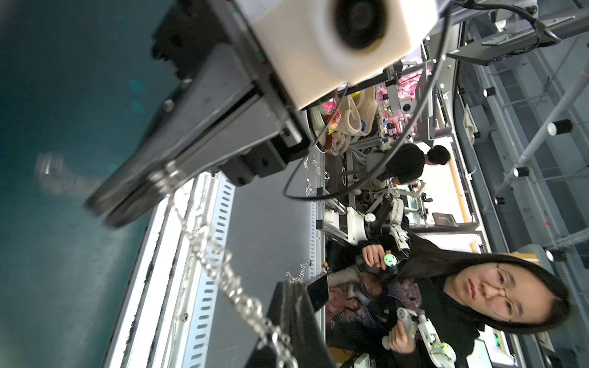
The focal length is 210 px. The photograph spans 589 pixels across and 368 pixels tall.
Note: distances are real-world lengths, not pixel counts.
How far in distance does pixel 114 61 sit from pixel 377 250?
873mm

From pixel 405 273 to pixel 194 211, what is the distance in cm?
84.2

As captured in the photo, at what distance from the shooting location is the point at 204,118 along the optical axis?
93 mm

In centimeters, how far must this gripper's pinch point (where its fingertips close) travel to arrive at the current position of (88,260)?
24.5

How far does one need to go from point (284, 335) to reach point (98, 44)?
0.355m

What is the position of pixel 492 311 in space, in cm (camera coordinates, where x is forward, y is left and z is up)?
(70.6, -69.2, -42.8)

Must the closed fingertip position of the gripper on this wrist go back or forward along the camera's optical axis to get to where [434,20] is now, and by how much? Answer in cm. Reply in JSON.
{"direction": "back", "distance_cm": 2.3}

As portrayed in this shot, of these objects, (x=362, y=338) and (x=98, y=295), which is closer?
(x=98, y=295)

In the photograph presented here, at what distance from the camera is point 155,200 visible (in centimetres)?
9.5

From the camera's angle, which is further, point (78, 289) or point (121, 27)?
point (121, 27)

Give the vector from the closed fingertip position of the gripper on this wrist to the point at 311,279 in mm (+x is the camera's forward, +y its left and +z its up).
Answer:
(515, -59, -229)

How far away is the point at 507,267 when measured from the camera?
70.9cm

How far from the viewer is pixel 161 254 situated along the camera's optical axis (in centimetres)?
27.6

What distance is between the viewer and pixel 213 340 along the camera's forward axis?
31.5 centimetres

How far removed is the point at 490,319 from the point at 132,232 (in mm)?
1100

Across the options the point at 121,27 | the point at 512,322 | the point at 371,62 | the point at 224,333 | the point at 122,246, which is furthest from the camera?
the point at 512,322

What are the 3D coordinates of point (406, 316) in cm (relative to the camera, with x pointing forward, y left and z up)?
(63.2, -35.5, -39.7)

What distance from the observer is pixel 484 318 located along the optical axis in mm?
736

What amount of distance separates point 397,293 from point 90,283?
2.995ft

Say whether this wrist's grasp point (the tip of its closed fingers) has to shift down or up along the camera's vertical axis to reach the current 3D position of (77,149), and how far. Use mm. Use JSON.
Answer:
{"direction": "up", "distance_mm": 80}

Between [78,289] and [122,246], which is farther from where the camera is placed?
[122,246]

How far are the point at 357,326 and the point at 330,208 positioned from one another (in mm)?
445

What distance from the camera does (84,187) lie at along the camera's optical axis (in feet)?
0.720

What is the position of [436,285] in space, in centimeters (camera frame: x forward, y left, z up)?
(80.0, -56.3, -38.8)

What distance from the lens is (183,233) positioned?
0.303 metres

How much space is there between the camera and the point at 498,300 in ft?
2.291

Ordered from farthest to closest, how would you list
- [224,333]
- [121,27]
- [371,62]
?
[224,333]
[121,27]
[371,62]
